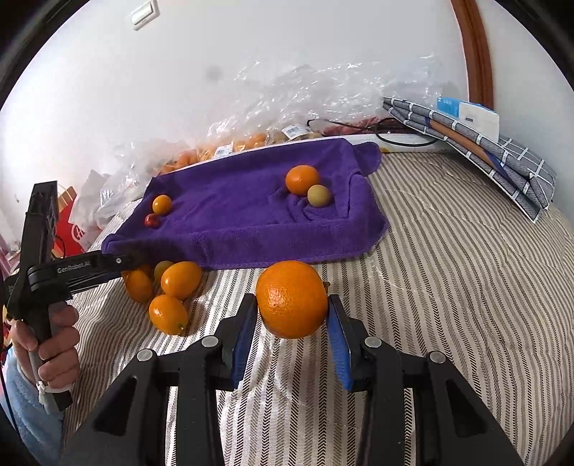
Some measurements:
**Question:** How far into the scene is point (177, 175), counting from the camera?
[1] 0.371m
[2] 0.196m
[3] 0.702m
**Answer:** 1

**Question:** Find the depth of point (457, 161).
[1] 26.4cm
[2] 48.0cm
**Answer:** 1

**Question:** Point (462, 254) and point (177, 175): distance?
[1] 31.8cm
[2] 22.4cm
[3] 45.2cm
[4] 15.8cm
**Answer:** 3

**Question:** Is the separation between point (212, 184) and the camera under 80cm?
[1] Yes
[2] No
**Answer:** 1

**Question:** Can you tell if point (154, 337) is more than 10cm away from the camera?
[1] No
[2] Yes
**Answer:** 2

